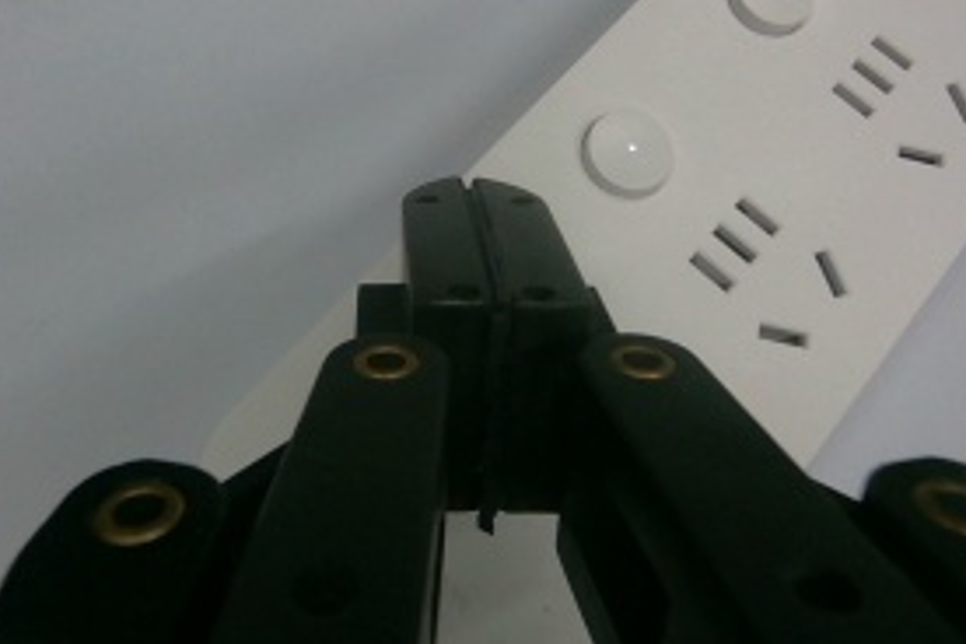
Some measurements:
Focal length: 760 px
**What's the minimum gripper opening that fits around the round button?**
1.5cm

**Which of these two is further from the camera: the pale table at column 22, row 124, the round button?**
the pale table

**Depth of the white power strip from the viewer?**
12.8cm

